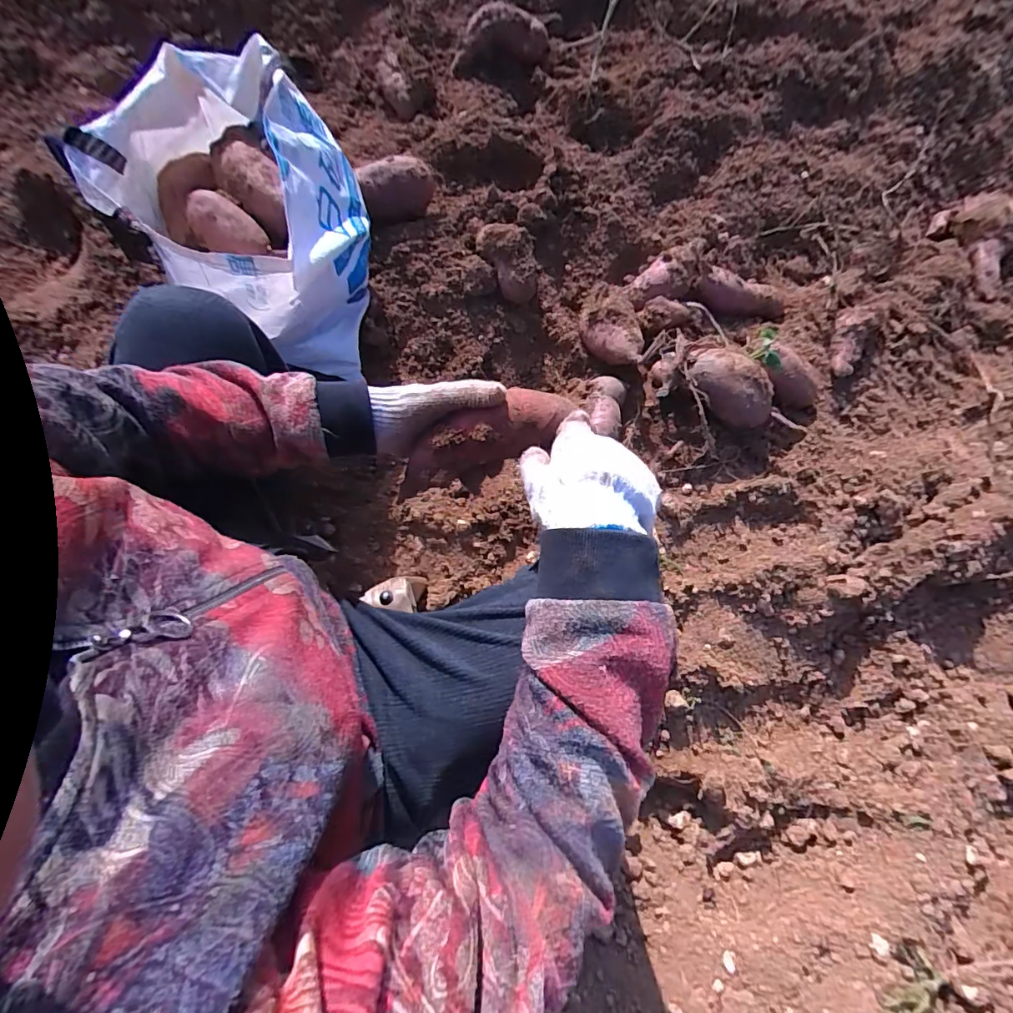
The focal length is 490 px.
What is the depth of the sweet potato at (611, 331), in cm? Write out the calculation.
Edge pixels: (611, 286), (611, 367)
Real size ≈ 13.9 cm
Apparent size = 367 − 286 = 81 px
Distance = focal length × real size ÷ apparent size = 490 × 13.9 ÷ 81 = 84.1 cm
